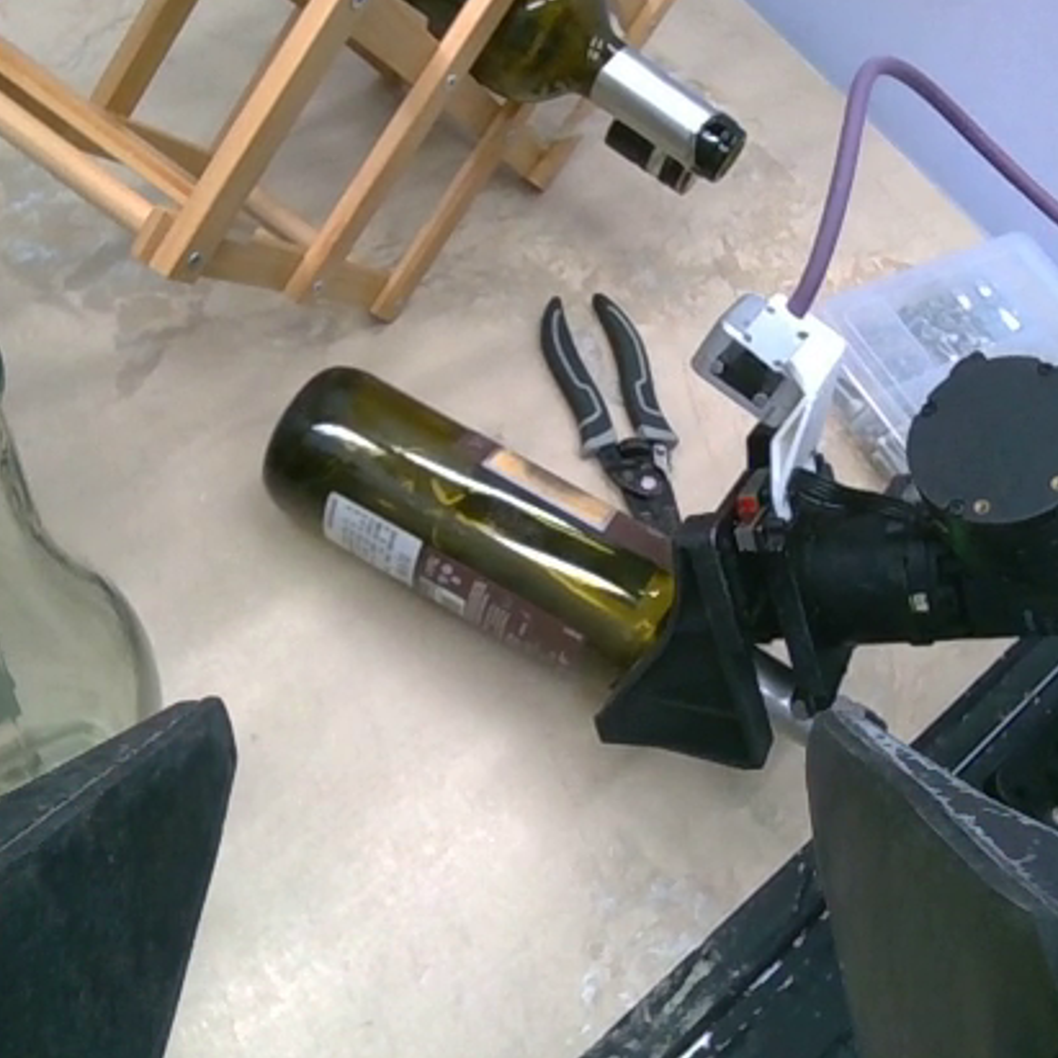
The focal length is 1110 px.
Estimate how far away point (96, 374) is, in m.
0.53
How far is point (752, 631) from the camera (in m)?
0.42
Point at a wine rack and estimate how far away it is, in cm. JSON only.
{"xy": [214, 227], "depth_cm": 38.5}
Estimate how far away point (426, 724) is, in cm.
49.5
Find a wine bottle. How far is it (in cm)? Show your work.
Location: (449, 513)
Edge pixels: (429, 599), (509, 452)
Size in pixels = √((509 - 429)² + (599 - 452)²) = 167 px
Real size ≈ 7.2 cm
Distance = focal length · real size / size in pixels = 1110 · 7.2 / 167 = 47.9 cm
